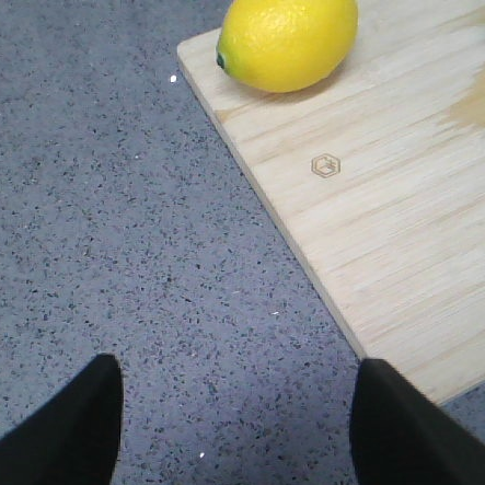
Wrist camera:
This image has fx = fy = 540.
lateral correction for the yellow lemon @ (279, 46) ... right
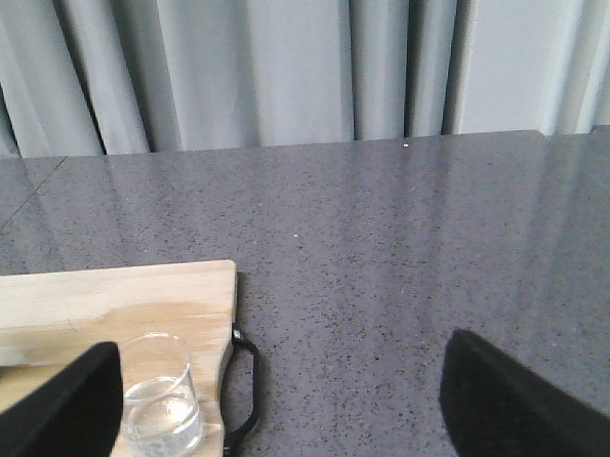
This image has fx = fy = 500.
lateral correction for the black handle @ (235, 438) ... left
